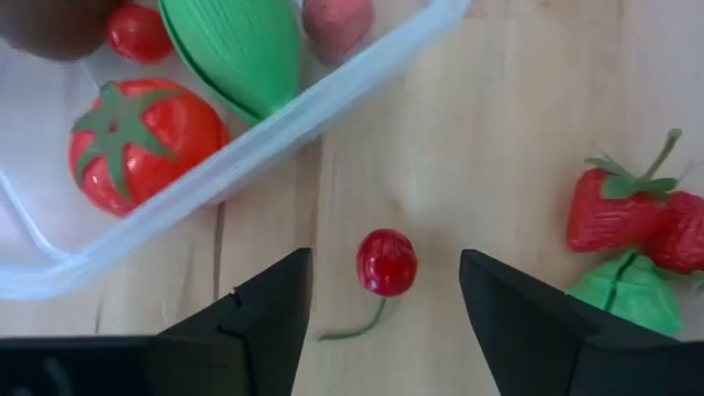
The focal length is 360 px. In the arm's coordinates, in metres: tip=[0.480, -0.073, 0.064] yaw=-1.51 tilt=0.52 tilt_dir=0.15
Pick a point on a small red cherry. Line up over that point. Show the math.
Small red cherry: pixel (386, 264)
Where the gripper would land: (385, 265)
Error right in the picture ~ 0.000 m
Error up in the picture ~ 0.000 m
Picture right, in the arm's axes = (cos(yaw), sin(yaw)) = (cos(-1.51), sin(-1.51)) = (0.061, -0.998)
Picture up, in the arm's axes = (-sin(yaw), cos(yaw)) = (0.998, 0.061)
Move = error right * picture right + error up * picture up = 0.000 * (0.061, -0.998) + 0.000 * (0.998, 0.061) = (0.000, 0.000) m
New position = tip + move = (0.480, -0.073) + (0.000, 0.000) = (0.480, -0.073) m
Length of the move = sqrt(0.000**2 + 0.000**2) = 0.000 m
Lined up before the move (within 0.02 m)? 0.000 < 0.02, so yes
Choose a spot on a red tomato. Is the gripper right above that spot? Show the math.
Red tomato: pixel (139, 139)
Where the gripper would land: (385, 265)
Error right in the picture ~ -0.079 m
Error up in the picture ~ 0.039 m
Picture right, in the arm's axes = (cos(yaw), sin(yaw)) = (cos(-1.51), sin(-1.51)) = (0.061, -0.998)
Picture up, in the arm's axes = (-sin(yaw), cos(yaw)) = (0.998, 0.061)
Move = error right * picture right + error up * picture up = -0.079 * (0.061, -0.998) + 0.039 * (0.998, 0.061) = (0.034, 0.081) m
New position = tip + move = (0.480, -0.073) + (0.034, 0.081) = (0.514, 0.008) m
Length of the move = sqrt(0.034**2 + 0.081**2) = 0.088 m
Lined up (within 0.02 m)? 0.088 >= 0.02, so no
